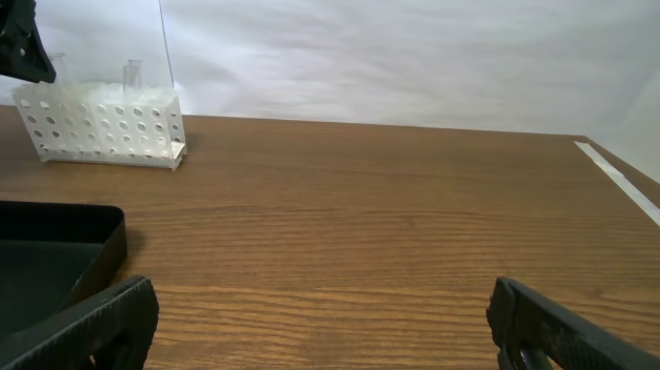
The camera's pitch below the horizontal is 33°.
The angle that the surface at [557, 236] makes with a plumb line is 90°.
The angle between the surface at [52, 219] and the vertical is 7°.
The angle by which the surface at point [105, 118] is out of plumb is 4°.
